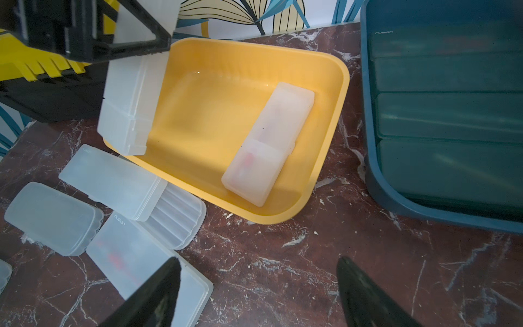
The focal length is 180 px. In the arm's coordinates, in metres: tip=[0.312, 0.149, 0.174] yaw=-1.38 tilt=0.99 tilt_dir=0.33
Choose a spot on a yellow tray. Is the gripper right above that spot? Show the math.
Yellow tray: at (222, 77)
Going straight down, the gripper lands at: (282, 270)
Gap right in the image ~ -0.107 m
Gap up in the image ~ 0.334 m
Image right, in the arm's axes = (cos(yaw), sin(yaw)) = (cos(-1.38), sin(-1.38)) = (0.190, -0.982)
Image up, in the arm's axes = (-sin(yaw), cos(yaw)) = (0.982, 0.190)
Move = gap right * image right + gap up * image up = -0.107 * (0.190, -0.982) + 0.334 * (0.982, 0.190) = (0.308, 0.169) m
New position = tip + move = (0.312, 0.149) + (0.308, 0.169) = (0.620, 0.318) m
Length of the move = sqrt(0.308**2 + 0.169**2) = 0.351 m
Lined up (within 0.02 m)? 0.351 >= 0.02, so no
